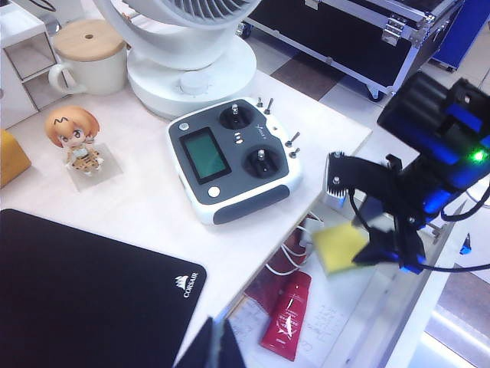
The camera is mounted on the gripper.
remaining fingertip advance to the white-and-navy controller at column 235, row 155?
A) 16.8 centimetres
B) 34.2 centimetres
B) 34.2 centimetres
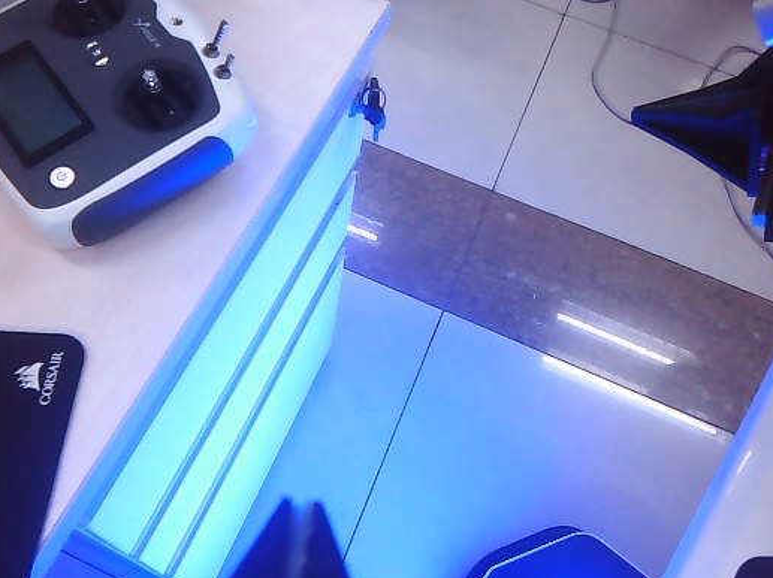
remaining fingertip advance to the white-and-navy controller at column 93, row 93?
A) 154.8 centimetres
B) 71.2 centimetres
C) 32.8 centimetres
C) 32.8 centimetres
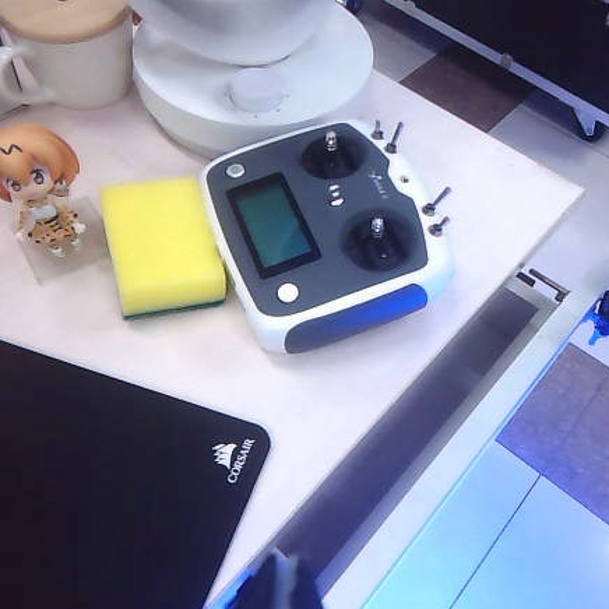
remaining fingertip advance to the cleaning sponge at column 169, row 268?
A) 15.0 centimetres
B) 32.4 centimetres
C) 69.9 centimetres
B) 32.4 centimetres
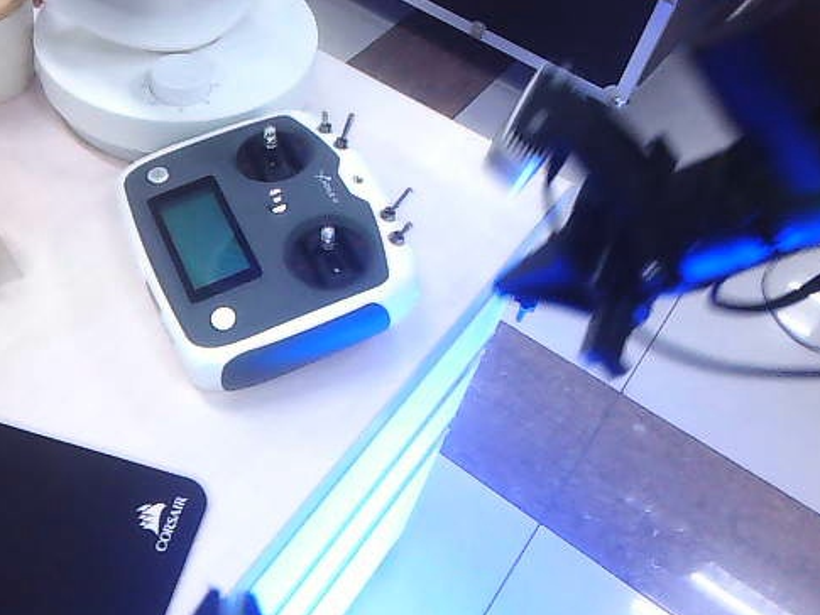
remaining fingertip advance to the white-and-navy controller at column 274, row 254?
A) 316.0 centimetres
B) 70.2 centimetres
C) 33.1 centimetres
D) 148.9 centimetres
C) 33.1 centimetres
